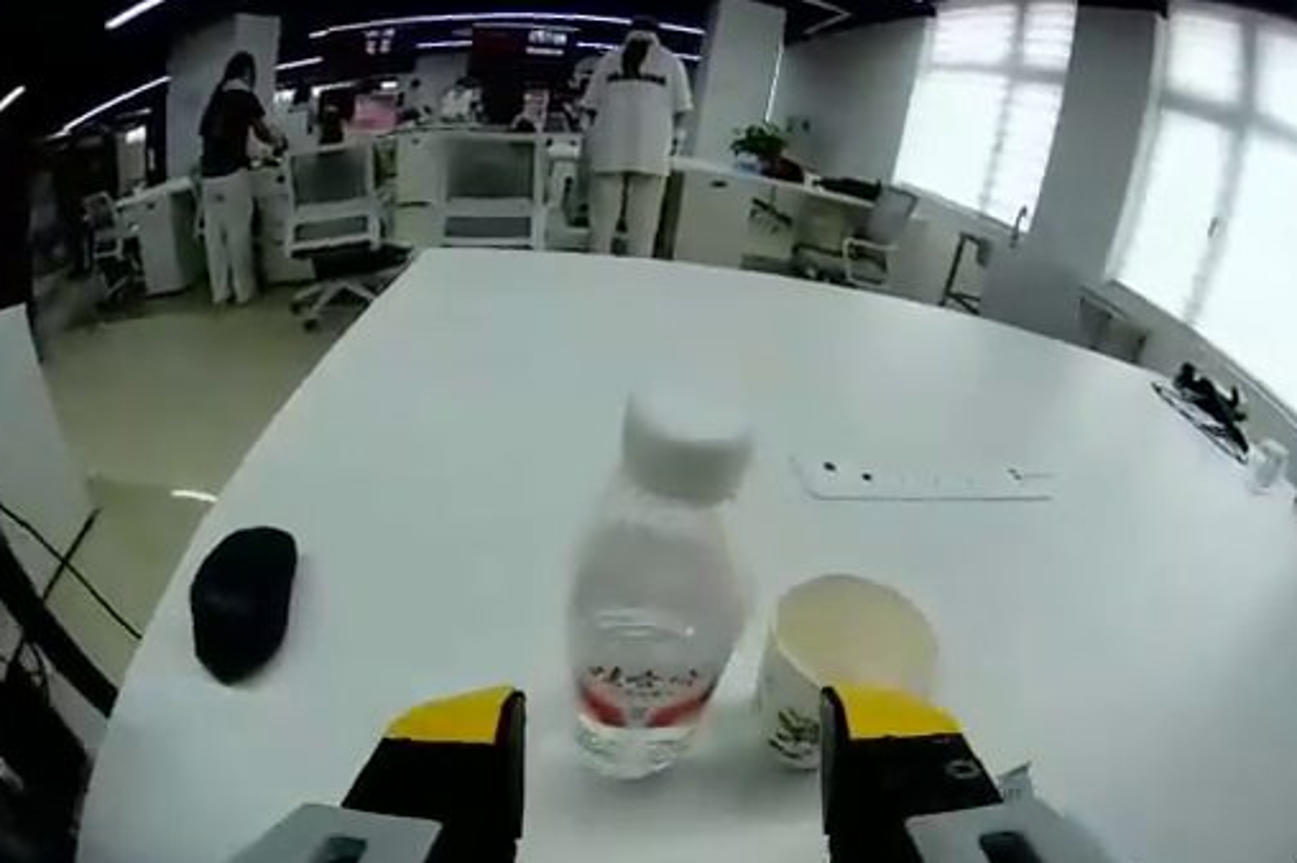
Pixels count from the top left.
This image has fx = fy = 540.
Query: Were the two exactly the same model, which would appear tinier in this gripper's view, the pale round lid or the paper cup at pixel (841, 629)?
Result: the paper cup
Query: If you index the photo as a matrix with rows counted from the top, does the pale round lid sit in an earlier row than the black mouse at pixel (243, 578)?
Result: yes
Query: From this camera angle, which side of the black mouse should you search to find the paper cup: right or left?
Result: right
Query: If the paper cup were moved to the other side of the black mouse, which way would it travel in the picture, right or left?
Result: left
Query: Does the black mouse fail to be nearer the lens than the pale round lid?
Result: yes
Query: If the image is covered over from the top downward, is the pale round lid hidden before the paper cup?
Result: yes
